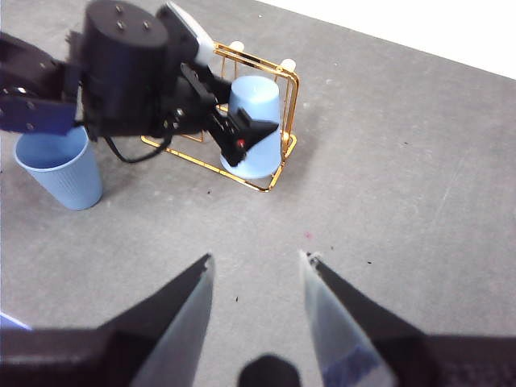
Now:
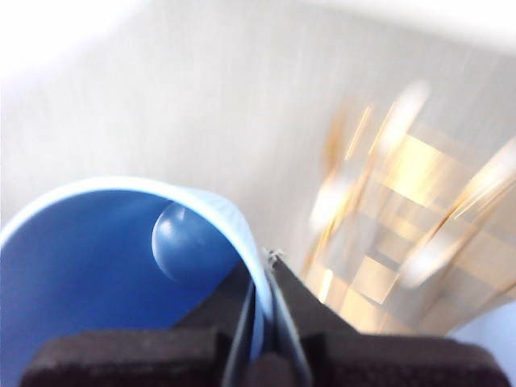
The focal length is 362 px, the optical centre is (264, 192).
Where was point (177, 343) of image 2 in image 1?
on the gripper
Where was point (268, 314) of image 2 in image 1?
moved
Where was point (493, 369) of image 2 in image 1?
on the gripper
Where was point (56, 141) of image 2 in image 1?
out of view
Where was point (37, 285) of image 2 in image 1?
out of view
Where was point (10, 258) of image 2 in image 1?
out of view
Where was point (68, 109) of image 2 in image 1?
out of view
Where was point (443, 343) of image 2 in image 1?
on the gripper
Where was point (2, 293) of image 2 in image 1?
out of view
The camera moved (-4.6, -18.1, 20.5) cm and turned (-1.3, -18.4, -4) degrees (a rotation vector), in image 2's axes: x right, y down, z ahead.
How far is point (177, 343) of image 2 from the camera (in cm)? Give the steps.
Match in image 1: it moves with the camera, so can't triangulate
Depth ~ 5.6 cm
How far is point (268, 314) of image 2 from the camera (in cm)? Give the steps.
Match in image 1: it moved, so can't triangulate
Depth ~ 10.3 cm
